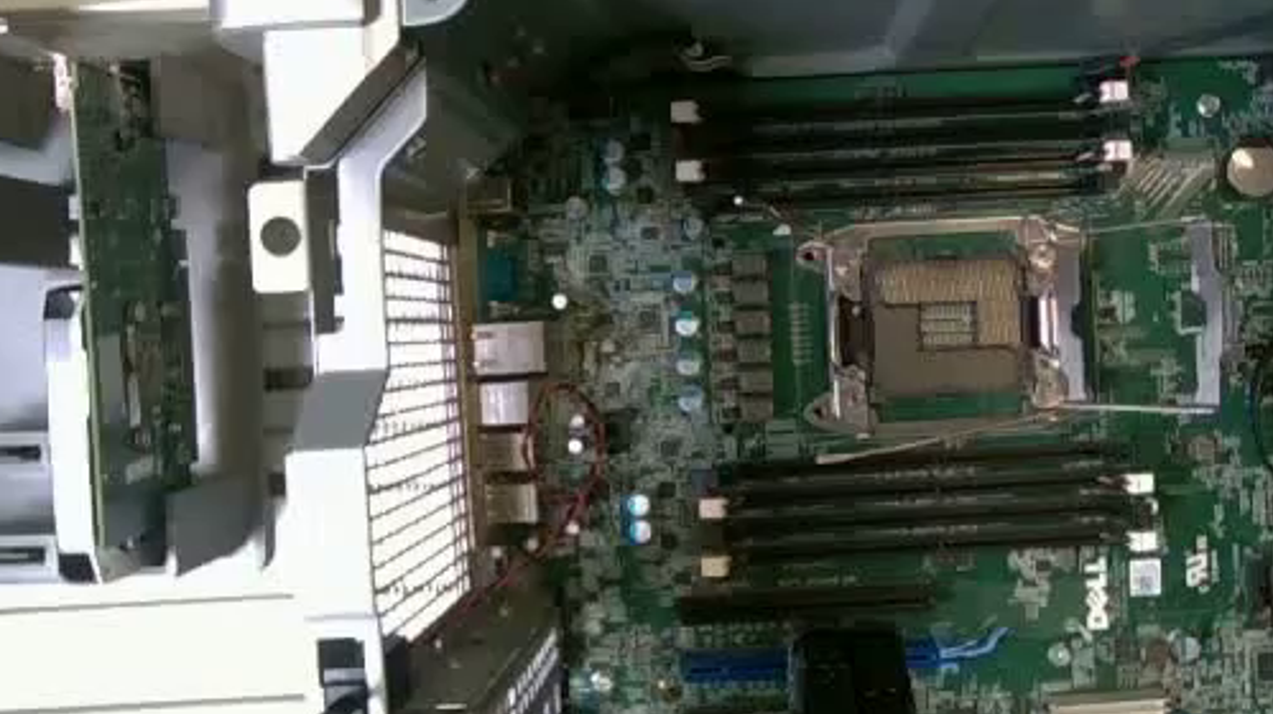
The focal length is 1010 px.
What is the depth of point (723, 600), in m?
0.358
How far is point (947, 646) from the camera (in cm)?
35.8
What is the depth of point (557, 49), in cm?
30.1
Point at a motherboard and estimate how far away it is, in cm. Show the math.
Pixel: (871, 348)
Opposite edges: (894, 74), (914, 678)
Size in pixels = √((914 − 894)² + (678 − 74)²) = 604 px
Real size ≈ 21.4 cm
Depth = focal length × real size / size in pixels = 1010 × 21.4 / 604 = 35.8 cm
